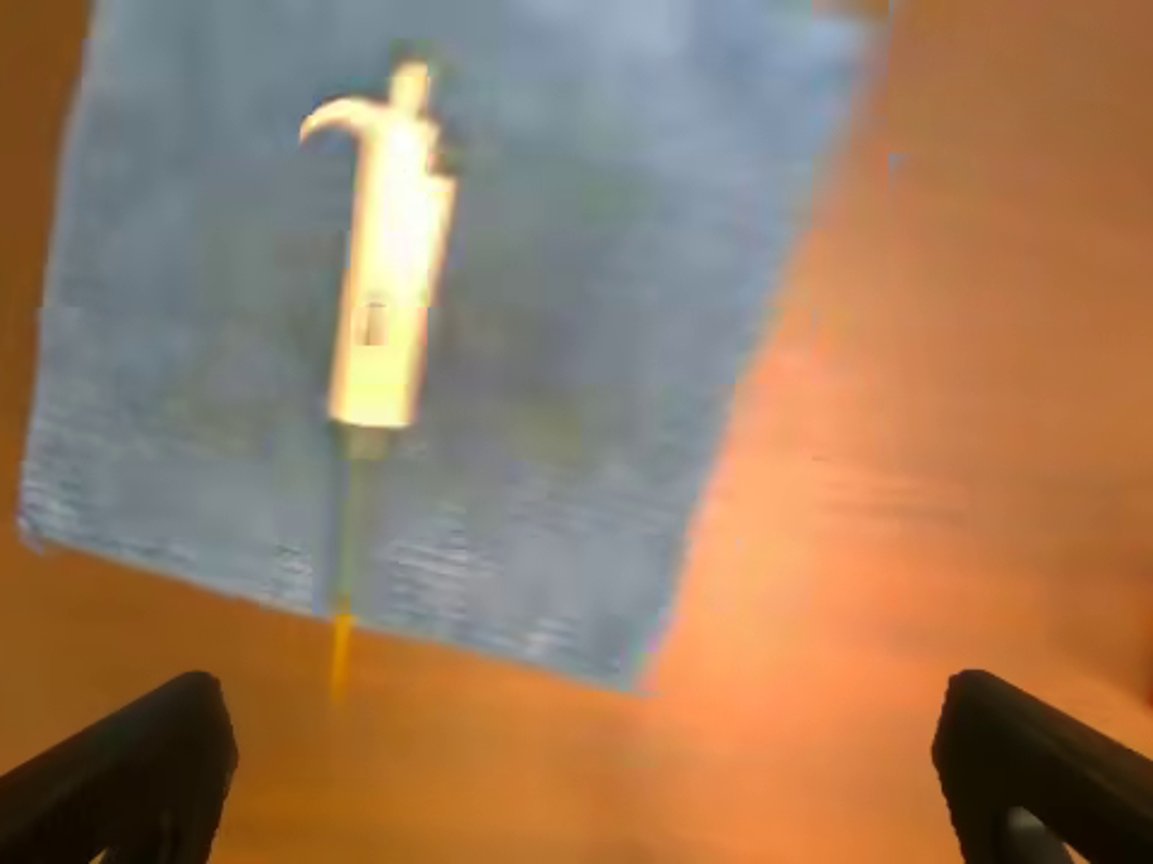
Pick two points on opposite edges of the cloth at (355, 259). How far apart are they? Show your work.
True span ≈ 28.5 cm
Edge pixels: (59, 189), (751, 354)
Span in pixels = √((751 − 59)² + (354 − 189)²) = 711 px
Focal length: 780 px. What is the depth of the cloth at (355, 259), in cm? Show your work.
Depth = focal length × true span ÷ span in pixels = 780 × 28.5 ÷ 711 = 31.3 cm
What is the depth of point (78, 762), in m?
0.075
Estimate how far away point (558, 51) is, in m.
0.297
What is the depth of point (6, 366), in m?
0.320
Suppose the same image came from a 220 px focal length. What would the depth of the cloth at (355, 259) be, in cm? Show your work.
Depth = focal length × true span ÷ span in pixels = 220 × 28.5 ÷ 711 = 8.8 cm
